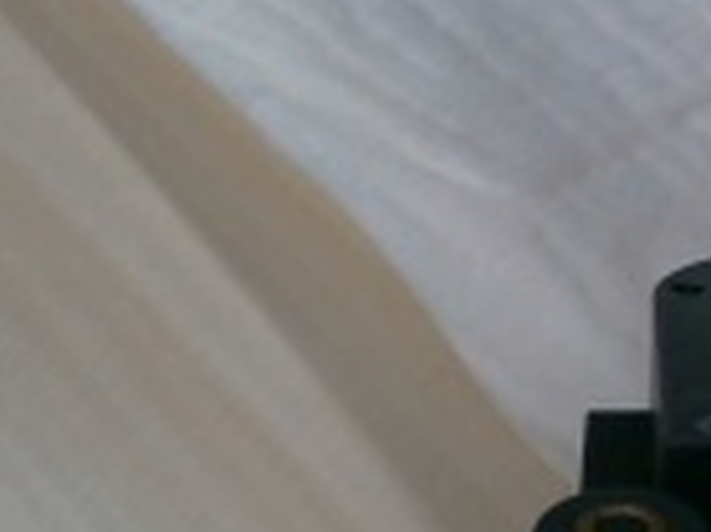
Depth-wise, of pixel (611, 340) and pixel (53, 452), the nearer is pixel (611, 340).
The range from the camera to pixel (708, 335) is 8.7 cm.
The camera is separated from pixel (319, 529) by 15.0 cm.
